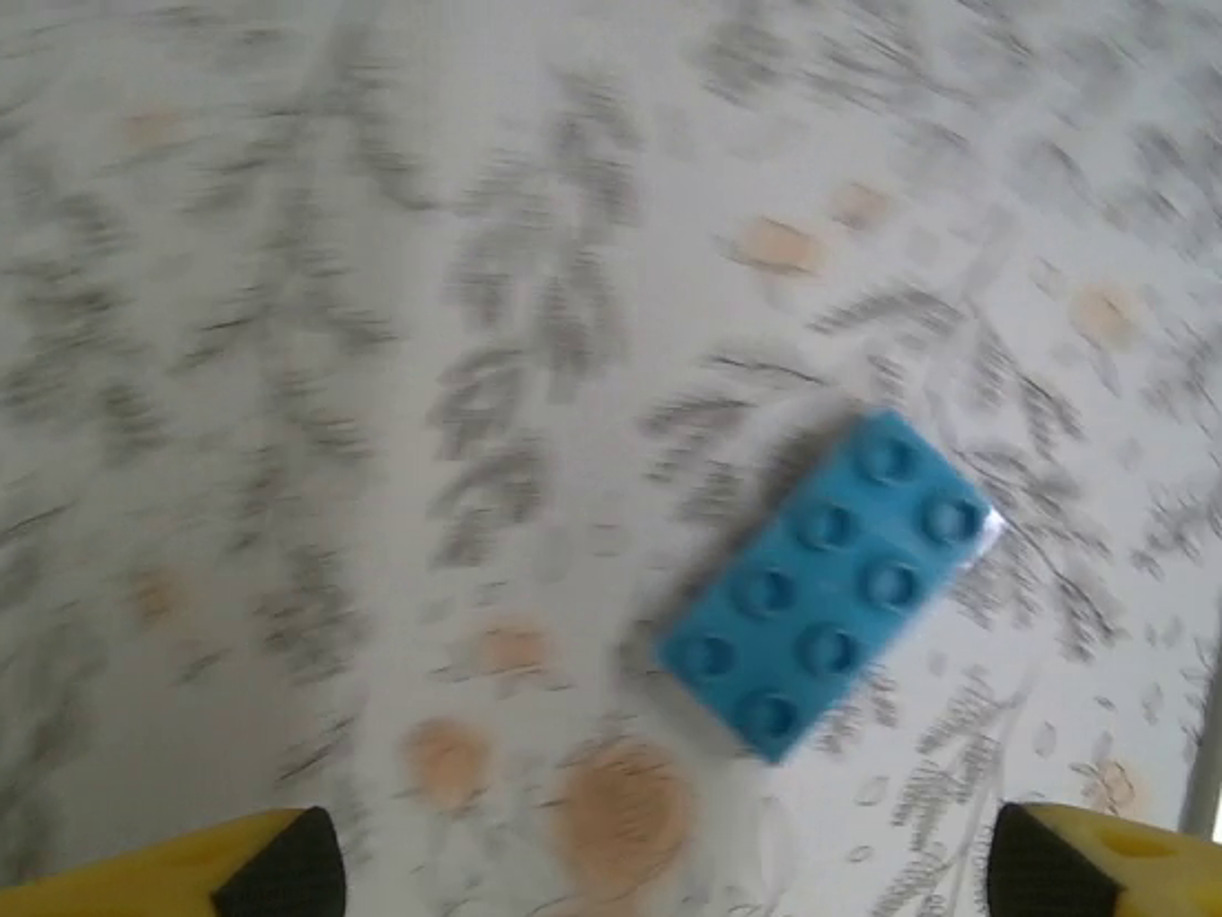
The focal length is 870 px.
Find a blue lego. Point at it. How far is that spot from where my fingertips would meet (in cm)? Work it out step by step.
Where the fingertips would meet: pixel (661, 848), depth ≈ 9.4 cm
Blue lego: pixel (875, 530), depth ≈ 15.7 cm
Forward = object depth − fingertip depth = 15.7 − 9.4 = 6.3 cm
Right of the fingertips ≈ 4.0 cm
Down from the fingertips ≈ -3.5 cm
Distance = √(forward² + right² + down²) = √(6.3² + 4.0² + (-3.5)²) = 8.2 cm
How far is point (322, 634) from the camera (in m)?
0.179
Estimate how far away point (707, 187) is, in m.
0.177
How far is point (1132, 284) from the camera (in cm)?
17.6
